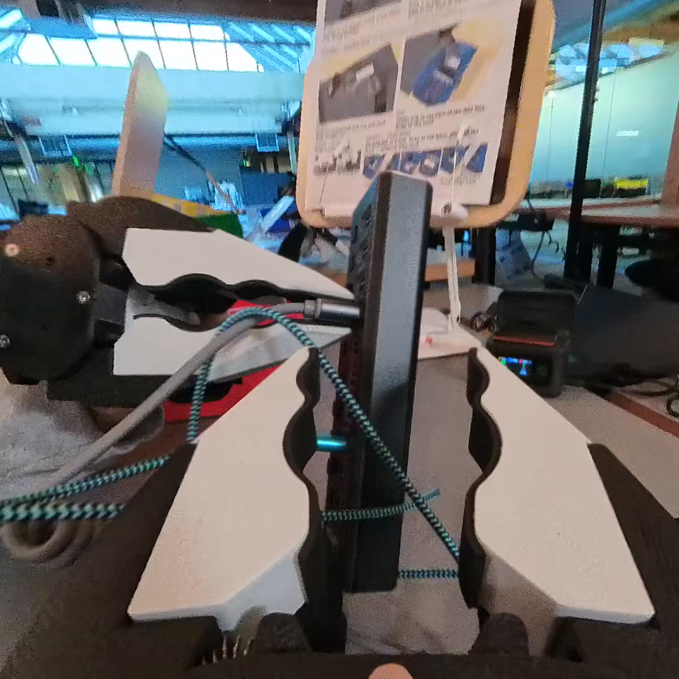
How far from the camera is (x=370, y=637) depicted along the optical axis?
0.613ft

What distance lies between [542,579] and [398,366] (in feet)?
0.375

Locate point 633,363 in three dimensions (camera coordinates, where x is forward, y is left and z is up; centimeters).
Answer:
(43.7, -32.2, -2.7)

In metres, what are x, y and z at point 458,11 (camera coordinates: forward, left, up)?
(0.500, -0.134, 0.347)

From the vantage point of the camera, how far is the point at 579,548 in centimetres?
6.3

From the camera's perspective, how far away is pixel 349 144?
60.3 centimetres

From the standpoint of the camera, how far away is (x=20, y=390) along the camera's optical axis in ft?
0.861

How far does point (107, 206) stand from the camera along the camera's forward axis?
212 mm

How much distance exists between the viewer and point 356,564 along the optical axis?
0.516 ft

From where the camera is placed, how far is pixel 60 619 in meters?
0.063

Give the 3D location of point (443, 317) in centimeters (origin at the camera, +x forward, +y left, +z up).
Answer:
(66.9, -16.7, 3.1)

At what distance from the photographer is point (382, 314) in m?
0.171

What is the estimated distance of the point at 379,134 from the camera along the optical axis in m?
0.571
